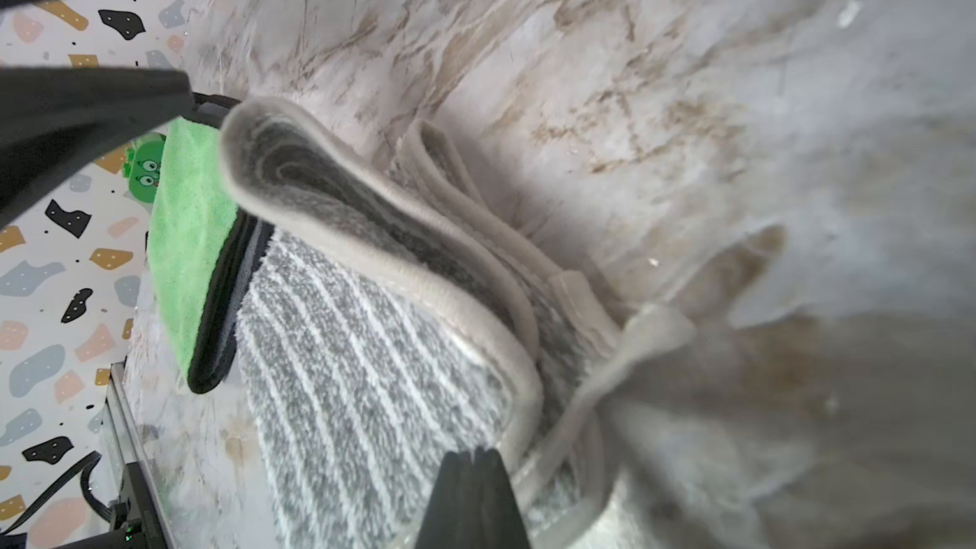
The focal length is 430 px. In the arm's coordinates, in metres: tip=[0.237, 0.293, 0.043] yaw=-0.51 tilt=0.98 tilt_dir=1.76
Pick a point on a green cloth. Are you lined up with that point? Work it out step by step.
Green cloth: pixel (196, 208)
Going straight down, the gripper lands at: (522, 457)
Offset right in the picture ≈ -0.276 m
Offset up in the picture ≈ 0.108 m
Picture right, in the arm's axes = (cos(yaw), sin(yaw)) = (cos(-0.51), sin(-0.51)) = (0.873, -0.488)
Picture up, in the arm's axes = (-sin(yaw), cos(yaw)) = (0.488, 0.873)
Move = offset right × picture right + offset up × picture up = -0.276 × (0.873, -0.488) + 0.108 × (0.488, 0.873) = (-0.188, 0.229) m
Goal = tip + move = (0.237, 0.293) + (-0.188, 0.229) = (0.049, 0.522) m
Length of the move = √((-0.188)² + 0.229²) = 0.296 m
Lined up (within 0.02 m)? 0.296 ≥ 0.02, so no
